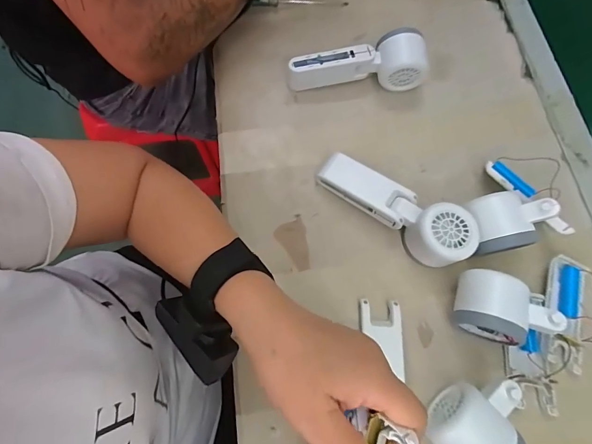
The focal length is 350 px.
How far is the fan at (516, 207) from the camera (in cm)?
36.3
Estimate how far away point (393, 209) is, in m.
0.351
